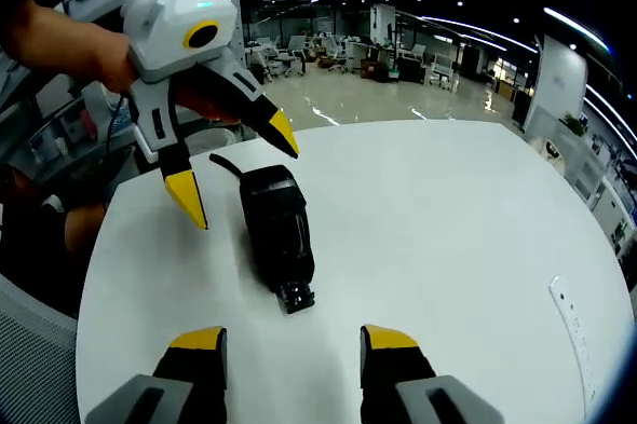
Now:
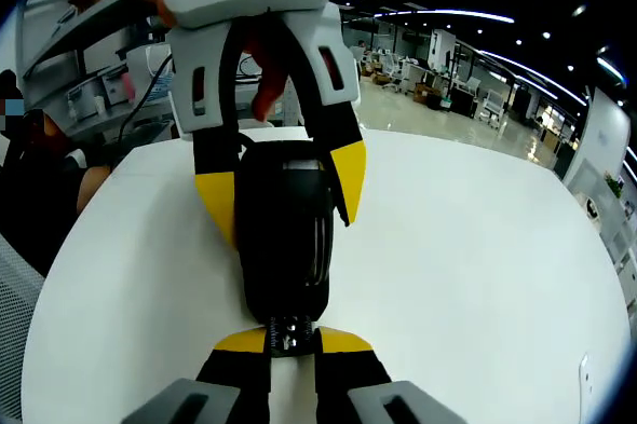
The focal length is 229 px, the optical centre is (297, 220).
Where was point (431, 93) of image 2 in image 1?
[377, 67]
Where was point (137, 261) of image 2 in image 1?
[161, 276]
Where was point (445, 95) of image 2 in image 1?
[392, 66]
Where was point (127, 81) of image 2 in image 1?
[87, 118]
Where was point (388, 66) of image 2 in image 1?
[331, 48]
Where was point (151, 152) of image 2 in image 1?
[138, 186]
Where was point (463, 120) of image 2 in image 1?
[414, 87]
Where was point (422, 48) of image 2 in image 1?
[363, 24]
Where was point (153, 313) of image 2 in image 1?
[188, 309]
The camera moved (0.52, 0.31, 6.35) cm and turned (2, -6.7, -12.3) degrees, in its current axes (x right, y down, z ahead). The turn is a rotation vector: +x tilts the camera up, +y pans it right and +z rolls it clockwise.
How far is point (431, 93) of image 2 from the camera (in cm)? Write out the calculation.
Same point in image 1: (377, 67)
Lens distortion: too large to triangulate
Depth by eye ≈ 319.4 cm
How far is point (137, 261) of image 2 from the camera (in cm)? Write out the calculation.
Same point in image 1: (161, 276)
Lens distortion: too large to triangulate
Depth by eye ≈ 15.6 cm
